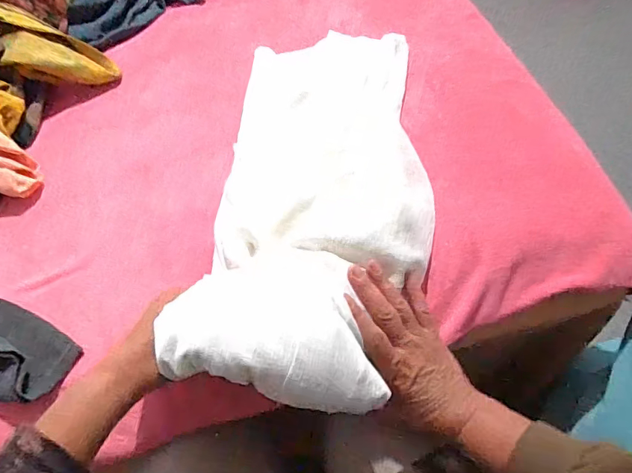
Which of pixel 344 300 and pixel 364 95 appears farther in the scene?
pixel 364 95

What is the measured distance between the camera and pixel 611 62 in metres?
1.818

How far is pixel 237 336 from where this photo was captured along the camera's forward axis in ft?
1.199

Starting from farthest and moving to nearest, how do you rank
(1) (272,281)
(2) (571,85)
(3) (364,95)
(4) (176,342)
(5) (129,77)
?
(2) (571,85), (5) (129,77), (3) (364,95), (1) (272,281), (4) (176,342)

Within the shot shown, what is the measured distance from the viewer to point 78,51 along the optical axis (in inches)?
26.70

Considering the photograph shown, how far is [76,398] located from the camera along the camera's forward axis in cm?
35.9

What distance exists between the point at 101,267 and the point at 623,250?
0.586 m

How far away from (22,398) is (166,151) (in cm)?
32.7

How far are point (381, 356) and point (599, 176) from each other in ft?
1.214

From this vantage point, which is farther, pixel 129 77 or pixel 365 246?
pixel 129 77

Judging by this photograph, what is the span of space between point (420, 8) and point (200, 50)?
34.5cm

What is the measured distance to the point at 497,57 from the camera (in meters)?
0.688

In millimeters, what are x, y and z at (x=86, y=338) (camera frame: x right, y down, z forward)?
(-235, 104, 482)

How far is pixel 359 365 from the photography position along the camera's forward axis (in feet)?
1.253

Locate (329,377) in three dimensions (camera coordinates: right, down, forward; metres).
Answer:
(0.010, 0.113, 0.376)

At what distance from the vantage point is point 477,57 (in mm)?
675

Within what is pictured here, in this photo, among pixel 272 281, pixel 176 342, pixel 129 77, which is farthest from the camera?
pixel 129 77

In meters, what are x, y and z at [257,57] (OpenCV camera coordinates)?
(-0.085, -0.260, 0.684)

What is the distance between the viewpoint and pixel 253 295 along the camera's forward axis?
395mm

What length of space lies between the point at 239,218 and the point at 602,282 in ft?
1.316

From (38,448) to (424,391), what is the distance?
12.25 inches

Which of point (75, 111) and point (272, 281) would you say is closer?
point (272, 281)

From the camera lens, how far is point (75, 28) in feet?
2.451
